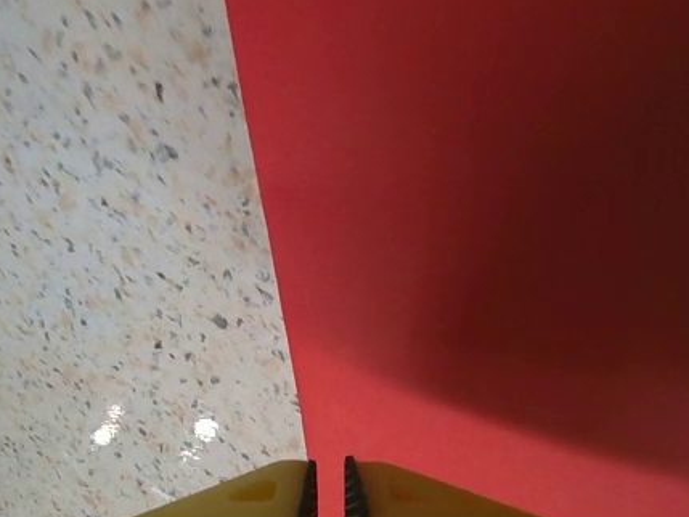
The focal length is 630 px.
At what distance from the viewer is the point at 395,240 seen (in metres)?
0.10

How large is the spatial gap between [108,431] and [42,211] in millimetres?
64

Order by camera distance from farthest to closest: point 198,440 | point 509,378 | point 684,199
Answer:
point 198,440 > point 509,378 > point 684,199

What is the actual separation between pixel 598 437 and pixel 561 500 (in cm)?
1.5

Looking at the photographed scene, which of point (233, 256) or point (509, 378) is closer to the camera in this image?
point (509, 378)

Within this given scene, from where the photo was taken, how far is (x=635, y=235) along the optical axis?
0.276 ft

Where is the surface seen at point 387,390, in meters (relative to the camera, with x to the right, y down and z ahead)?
(0.008, 0.024, 0.115)

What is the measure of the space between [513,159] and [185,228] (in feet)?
0.23

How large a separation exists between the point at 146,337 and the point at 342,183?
72 mm

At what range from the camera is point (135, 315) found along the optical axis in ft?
0.48

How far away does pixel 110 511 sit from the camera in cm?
19.0

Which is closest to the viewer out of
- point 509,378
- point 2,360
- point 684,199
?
point 684,199

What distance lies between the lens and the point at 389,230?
0.335 feet

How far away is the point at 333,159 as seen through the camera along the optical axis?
10.3 centimetres

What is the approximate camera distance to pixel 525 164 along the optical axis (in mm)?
88

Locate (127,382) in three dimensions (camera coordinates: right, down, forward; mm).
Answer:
(-56, 32, 159)

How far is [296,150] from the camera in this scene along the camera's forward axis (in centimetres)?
10.6

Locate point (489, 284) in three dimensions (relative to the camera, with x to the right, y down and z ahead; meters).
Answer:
(0.022, 0.004, 0.097)

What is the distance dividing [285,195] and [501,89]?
42 millimetres

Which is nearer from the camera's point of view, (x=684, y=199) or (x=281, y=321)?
(x=684, y=199)

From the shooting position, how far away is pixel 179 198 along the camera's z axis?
0.413ft

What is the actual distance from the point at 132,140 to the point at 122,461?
9.7 cm

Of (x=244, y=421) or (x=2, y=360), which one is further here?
(x=2, y=360)
